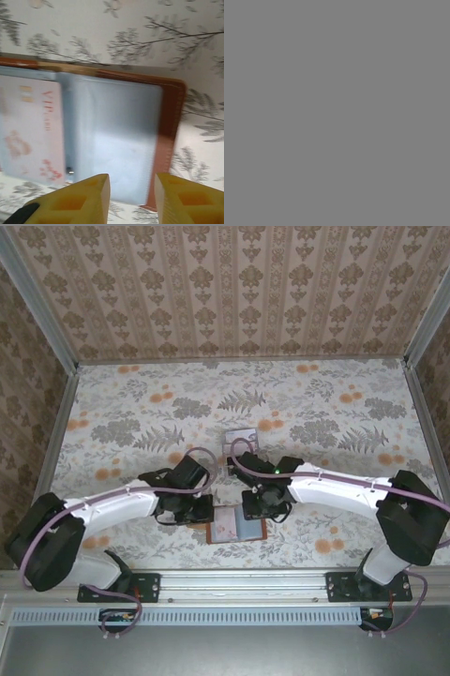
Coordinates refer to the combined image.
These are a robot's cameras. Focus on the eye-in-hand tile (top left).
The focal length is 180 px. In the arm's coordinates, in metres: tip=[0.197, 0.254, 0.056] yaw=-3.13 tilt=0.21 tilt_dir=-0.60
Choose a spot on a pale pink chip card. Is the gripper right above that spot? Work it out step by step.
Pale pink chip card: at (26, 123)
Where the gripper would land: (141, 144)
Gap right in the image ≈ -0.087 m
Gap up in the image ≈ 0.013 m
Image right, in the arm's axes = (cos(yaw), sin(yaw)) = (cos(-3.13), sin(-3.13)) = (-1.000, -0.012)
Image up, in the arm's axes = (-sin(yaw), cos(yaw)) = (0.012, -1.000)
Move = gap right × image right + gap up × image up = -0.087 × (-1.000, -0.012) + 0.013 × (0.012, -1.000) = (0.087, -0.012) m
Target = tip + move = (0.197, 0.254) + (0.087, -0.012) = (0.284, 0.242) m
Length of the move = √(0.087² + (-0.012)²) = 0.088 m
Lined up (within 0.02 m)? 0.088 ≥ 0.02, so no
